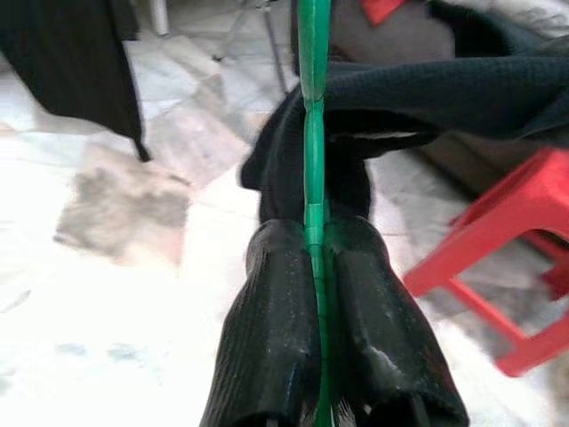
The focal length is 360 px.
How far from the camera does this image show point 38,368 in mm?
700

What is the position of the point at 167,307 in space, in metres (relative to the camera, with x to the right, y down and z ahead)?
(-0.272, 0.215, 0.803)

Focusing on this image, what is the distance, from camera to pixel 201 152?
1.073m

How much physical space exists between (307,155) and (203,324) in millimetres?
772

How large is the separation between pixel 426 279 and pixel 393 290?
87.0cm

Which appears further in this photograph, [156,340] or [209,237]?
[209,237]

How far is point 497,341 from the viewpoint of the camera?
90.4cm

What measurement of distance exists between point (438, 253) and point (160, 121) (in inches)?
35.05

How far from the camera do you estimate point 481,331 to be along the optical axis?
0.912 meters

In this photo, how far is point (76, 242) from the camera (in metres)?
0.856

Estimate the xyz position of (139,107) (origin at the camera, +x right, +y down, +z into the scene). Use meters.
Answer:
(-0.360, -0.251, 0.860)

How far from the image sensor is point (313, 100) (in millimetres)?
94

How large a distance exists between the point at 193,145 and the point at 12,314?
610mm

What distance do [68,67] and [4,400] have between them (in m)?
0.687

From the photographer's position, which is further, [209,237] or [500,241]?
[209,237]

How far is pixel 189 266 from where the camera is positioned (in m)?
0.865

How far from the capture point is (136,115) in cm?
86.8

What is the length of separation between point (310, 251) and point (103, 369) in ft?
2.622

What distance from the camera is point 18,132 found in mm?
1010

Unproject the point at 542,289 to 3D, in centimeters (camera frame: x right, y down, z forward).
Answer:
(71.6, 22.1, 100.6)
